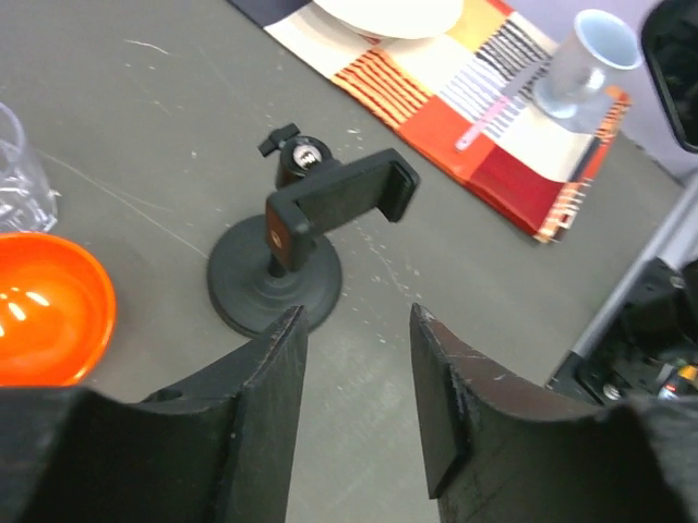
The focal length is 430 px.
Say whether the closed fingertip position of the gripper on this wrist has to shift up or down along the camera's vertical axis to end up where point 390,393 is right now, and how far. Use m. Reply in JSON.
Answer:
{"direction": "down", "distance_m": 0.090}

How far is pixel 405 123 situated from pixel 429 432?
405 millimetres

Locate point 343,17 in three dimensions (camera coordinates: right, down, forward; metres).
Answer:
(-0.012, -0.263, 0.455)

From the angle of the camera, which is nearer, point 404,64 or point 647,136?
point 404,64

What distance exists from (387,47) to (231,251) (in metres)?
0.324

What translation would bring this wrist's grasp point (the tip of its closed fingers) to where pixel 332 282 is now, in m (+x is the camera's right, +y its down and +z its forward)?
(-0.020, -0.002, 0.213)

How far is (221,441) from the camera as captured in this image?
0.200ft

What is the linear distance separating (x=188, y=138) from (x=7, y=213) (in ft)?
0.515

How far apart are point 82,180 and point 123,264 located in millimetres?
85

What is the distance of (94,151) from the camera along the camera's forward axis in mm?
366

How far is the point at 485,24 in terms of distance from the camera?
1.844 ft

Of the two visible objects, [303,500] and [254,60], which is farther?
[254,60]

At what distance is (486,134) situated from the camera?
1.611 ft

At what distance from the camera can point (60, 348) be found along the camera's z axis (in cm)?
28.4

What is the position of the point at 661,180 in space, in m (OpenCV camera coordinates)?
(0.401, -0.107, 0.550)

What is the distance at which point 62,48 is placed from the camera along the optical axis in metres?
0.396

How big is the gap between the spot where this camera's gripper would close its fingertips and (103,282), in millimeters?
207

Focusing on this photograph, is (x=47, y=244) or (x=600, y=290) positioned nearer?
(x=47, y=244)

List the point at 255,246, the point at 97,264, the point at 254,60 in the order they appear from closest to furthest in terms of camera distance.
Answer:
the point at 97,264, the point at 255,246, the point at 254,60

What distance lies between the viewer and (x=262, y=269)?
1.138 ft

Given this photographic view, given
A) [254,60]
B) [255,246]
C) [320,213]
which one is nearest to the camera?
[320,213]

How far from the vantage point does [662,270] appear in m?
0.476

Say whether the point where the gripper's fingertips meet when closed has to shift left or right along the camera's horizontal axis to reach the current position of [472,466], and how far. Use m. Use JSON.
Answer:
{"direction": "right", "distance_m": 0.018}

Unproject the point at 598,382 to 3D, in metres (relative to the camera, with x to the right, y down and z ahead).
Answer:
(0.231, 0.114, 0.400)

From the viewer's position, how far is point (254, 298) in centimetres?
33.8

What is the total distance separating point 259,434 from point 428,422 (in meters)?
0.047

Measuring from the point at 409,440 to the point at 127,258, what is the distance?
27.1 centimetres
